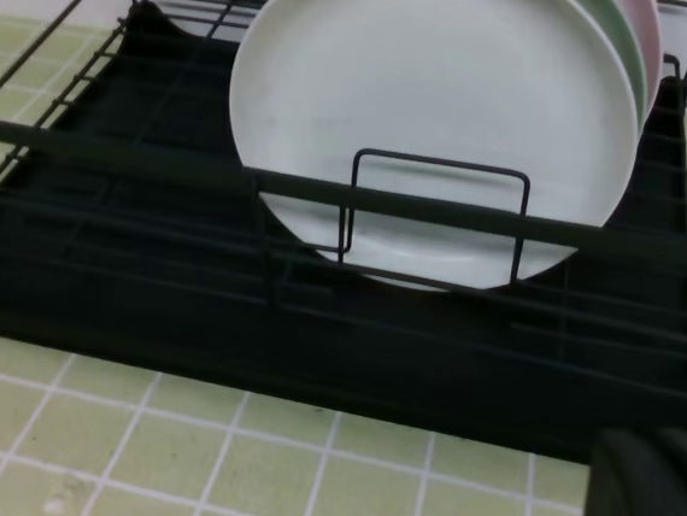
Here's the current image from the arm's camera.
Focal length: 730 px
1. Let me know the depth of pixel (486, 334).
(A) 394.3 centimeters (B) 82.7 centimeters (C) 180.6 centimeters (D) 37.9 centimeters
D
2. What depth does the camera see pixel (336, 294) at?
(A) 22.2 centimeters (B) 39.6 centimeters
B
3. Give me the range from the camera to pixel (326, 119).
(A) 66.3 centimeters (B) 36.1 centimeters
B
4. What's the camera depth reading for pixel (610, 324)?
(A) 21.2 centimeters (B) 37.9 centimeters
B
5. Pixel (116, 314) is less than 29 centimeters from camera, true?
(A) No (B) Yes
A
